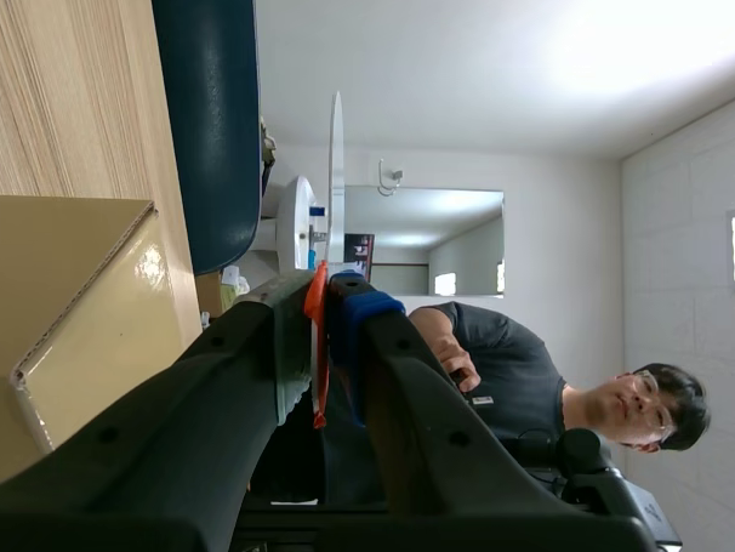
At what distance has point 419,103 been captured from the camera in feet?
6.948

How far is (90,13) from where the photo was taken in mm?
321

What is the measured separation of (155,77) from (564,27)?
1.549 meters

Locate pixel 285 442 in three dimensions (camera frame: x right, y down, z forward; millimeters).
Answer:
(-151, 306, 873)

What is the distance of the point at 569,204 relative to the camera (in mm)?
2600

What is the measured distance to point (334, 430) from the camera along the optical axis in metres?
0.864

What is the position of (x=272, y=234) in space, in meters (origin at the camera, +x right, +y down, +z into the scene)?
(-0.485, -0.210, 2.425)

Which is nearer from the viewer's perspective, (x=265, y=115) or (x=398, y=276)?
(x=265, y=115)

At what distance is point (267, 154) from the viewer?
2347mm

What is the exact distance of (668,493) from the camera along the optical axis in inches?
86.47

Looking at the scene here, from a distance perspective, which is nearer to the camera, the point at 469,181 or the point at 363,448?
the point at 363,448

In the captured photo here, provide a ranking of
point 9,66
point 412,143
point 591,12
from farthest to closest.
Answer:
point 412,143, point 591,12, point 9,66

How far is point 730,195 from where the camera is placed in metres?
1.931

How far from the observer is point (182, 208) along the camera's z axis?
0.513 meters

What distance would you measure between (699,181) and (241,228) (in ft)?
7.389

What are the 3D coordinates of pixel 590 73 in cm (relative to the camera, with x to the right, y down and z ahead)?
(86.2, -78.5, 181.7)

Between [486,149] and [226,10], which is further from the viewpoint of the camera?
[486,149]

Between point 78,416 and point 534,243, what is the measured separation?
8.706 feet

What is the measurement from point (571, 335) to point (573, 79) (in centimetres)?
132.7

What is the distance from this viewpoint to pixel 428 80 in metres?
1.931

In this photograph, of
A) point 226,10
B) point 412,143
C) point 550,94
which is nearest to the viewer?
point 226,10

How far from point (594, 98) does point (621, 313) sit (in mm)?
1182

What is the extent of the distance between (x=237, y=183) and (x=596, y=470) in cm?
81.4
